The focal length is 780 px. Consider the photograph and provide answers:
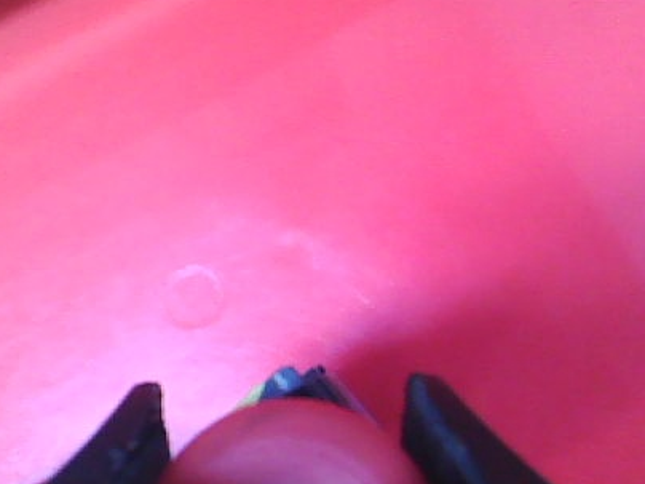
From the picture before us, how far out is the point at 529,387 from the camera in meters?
0.18

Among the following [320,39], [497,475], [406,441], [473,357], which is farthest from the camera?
[320,39]

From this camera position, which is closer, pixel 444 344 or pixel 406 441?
pixel 406 441

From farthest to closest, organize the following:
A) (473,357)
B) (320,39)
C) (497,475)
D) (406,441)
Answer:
1. (320,39)
2. (473,357)
3. (406,441)
4. (497,475)

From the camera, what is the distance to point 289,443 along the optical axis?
0.09 metres

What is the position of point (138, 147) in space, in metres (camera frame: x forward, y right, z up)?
(0.206, -0.049, 0.025)

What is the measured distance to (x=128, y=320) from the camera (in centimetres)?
19.8

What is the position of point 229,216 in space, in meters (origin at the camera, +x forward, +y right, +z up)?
(0.199, -0.024, 0.007)

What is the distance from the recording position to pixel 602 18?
19.6cm

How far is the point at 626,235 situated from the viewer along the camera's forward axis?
0.18 metres

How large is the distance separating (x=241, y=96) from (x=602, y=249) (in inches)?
3.79

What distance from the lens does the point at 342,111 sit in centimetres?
20.0

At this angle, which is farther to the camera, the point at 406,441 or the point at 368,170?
the point at 368,170

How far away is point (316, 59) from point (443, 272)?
0.06 metres

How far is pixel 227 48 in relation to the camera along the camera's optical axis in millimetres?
208

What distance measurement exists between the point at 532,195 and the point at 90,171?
0.371 ft

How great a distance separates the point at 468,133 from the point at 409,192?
21 mm

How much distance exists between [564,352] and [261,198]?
8.1 centimetres

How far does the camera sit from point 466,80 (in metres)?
0.20

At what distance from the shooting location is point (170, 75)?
209 millimetres

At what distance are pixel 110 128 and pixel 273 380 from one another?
0.08 m

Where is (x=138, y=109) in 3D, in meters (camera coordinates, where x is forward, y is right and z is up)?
(0.208, -0.049, 0.036)

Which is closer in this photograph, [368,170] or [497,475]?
[497,475]
